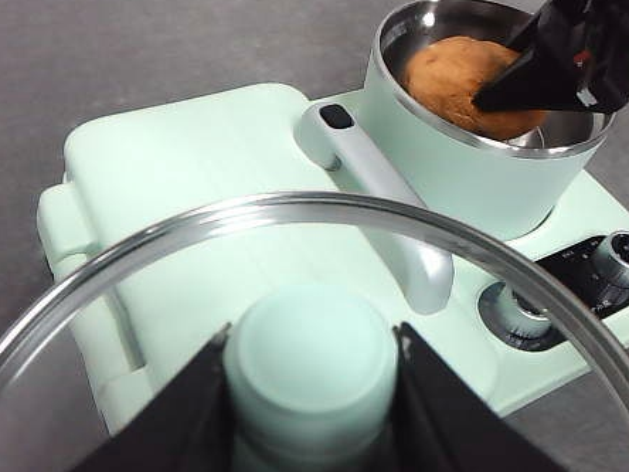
> which of the potato @ x=455, y=80 and the spot at pixel x=126, y=345 does the camera see from farther away
potato @ x=455, y=80
> what depth is the spot at pixel x=503, y=47 at
Report lengths in inches. A rough figure will do. Digits only.
17
> farther from camera: the spot at pixel x=255, y=313 or the steamer @ x=458, y=175?
steamer @ x=458, y=175
> Compute the depth of the spot at pixel x=394, y=376 in camera coordinates. Report lengths in inches. A rough figure will do. Digits only.
4
> Need to know if the spot at pixel x=452, y=245 is further from the camera than the spot at pixel x=214, y=29. Yes or no?
no
> Say the depth of the spot at pixel x=424, y=84. Report lengths in inches. A rough figure will do. Digits only.
16
